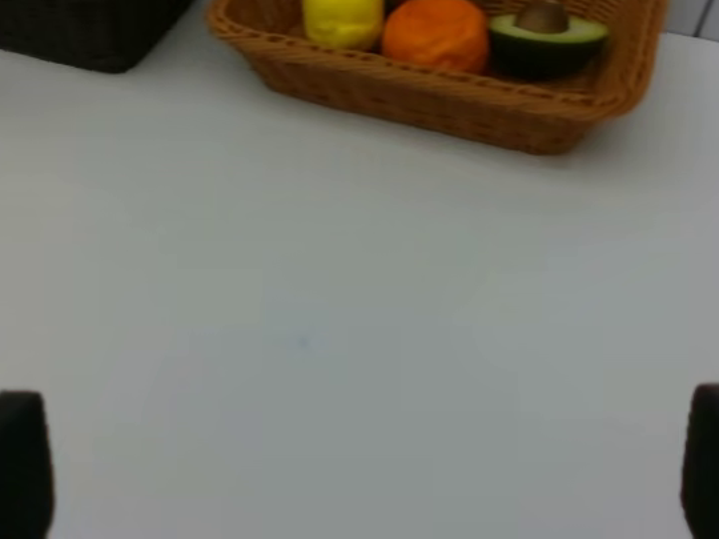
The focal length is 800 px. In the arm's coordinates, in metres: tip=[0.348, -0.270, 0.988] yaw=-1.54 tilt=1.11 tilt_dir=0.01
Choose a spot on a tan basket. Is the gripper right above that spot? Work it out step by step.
Tan basket: at (454, 112)
Where the gripper would land: below the picture
Error right in the picture ≈ 0.077 m
Error up in the picture ≈ 0.352 m
Picture right, in the arm's axes = (cos(yaw), sin(yaw)) = (cos(-1.54), sin(-1.54)) = (0.031, -1.000)
Picture up, in the arm's axes = (-sin(yaw), cos(yaw)) = (1.000, 0.031)
Move = error right · picture right + error up · picture up = 0.077 · (0.031, -1.000) + 0.352 · (1.000, 0.031) = (0.354, -0.066) m
Goal = tip + move = (0.348, -0.270) + (0.354, -0.066) = (0.702, -0.336) m
Length of the move = √(0.354² + (-0.066)²) = 0.360 m
Lined up (within 0.02 m)? 0.360 ≥ 0.02, so no
